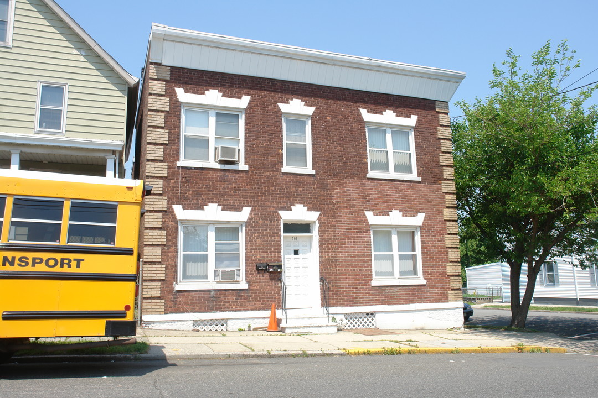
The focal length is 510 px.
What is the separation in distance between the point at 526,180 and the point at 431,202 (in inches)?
111

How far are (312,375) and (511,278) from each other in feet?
40.5

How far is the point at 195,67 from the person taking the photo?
1398 cm

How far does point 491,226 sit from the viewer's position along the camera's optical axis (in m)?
18.2

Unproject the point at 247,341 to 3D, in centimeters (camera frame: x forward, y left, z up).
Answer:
(1127, 112, -314)

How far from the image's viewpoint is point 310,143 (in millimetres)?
14922

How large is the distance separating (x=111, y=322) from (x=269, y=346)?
12.5 feet

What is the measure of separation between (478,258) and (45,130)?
2371 inches

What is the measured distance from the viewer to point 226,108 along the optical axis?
1422 centimetres

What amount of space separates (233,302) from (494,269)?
38804 millimetres

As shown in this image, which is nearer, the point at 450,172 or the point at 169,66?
the point at 169,66

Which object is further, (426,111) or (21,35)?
(426,111)

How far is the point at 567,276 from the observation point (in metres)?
33.1

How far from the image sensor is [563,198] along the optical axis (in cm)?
1425

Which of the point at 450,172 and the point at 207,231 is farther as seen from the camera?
the point at 450,172

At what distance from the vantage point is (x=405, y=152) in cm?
1614

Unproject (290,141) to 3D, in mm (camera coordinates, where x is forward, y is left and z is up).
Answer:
(14828, 248, 1656)

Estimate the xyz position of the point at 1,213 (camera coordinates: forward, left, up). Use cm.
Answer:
(755, 437, -22)

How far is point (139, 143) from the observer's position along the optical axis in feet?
54.0

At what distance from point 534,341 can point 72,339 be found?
11165 millimetres

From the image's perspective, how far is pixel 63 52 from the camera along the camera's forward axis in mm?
13891
